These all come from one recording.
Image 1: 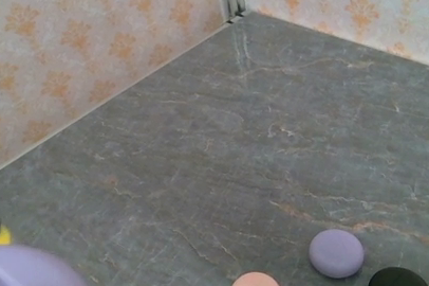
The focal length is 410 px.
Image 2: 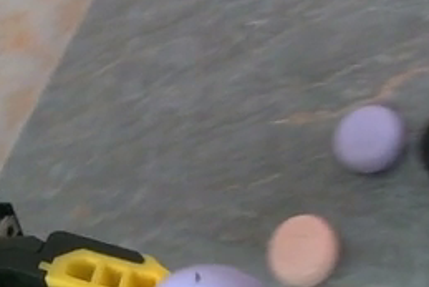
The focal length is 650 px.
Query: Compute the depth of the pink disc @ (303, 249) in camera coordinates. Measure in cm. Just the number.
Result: 42.7
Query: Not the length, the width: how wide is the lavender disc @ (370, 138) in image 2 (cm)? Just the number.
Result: 5.1
